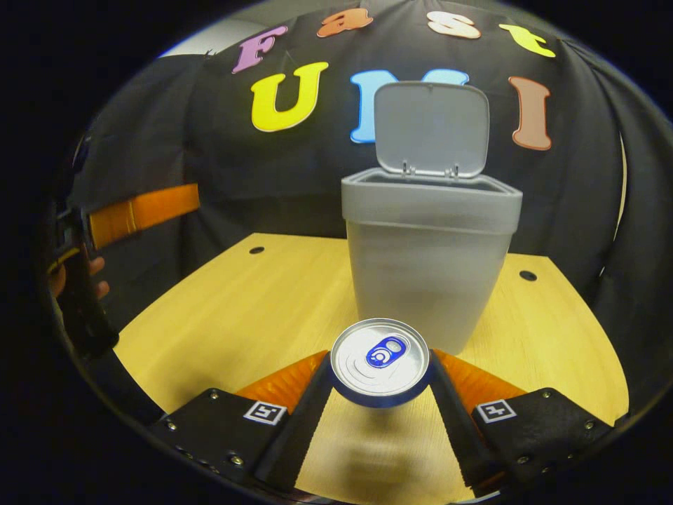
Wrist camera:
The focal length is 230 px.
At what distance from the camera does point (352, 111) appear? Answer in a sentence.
The estimated depth of point (352, 111) from the camera is 53.7 centimetres.
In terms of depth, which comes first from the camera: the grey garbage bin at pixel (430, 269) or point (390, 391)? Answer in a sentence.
Looking at the grey garbage bin at pixel (430, 269) and point (390, 391), what sits nearer the lens is point (390, 391).
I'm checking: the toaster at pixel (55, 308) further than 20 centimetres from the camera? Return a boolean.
This photo doesn't show any toaster.
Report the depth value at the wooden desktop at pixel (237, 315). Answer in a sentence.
From the lens, the wooden desktop at pixel (237, 315) is about 42.9 centimetres away.
